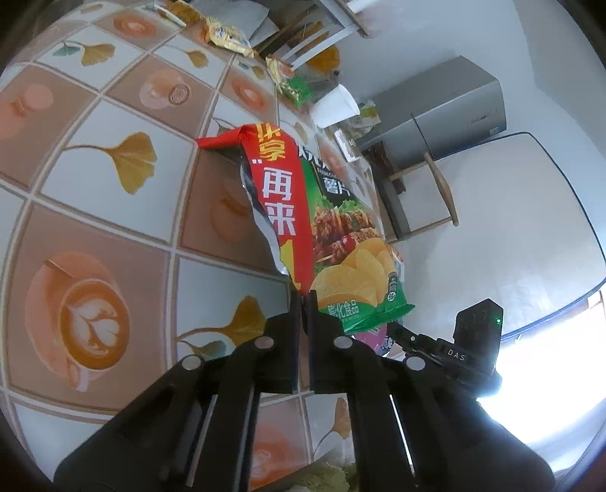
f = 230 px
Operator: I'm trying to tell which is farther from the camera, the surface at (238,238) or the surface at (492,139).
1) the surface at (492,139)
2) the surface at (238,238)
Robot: 1
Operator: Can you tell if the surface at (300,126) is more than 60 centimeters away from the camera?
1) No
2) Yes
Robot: 1
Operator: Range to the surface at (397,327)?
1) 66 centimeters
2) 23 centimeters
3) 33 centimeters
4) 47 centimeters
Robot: 2
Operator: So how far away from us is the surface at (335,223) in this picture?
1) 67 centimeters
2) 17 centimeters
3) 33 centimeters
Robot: 2
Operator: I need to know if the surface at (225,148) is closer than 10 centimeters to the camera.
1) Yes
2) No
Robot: 2
